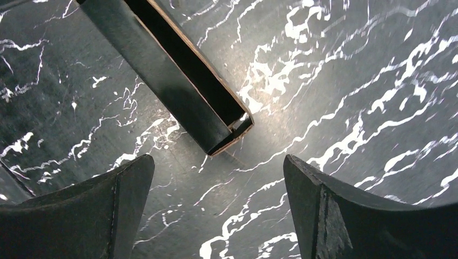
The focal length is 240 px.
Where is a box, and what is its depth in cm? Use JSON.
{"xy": [135, 24], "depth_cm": 14.4}
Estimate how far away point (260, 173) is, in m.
0.253
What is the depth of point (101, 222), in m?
0.088
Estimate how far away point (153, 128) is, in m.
0.237
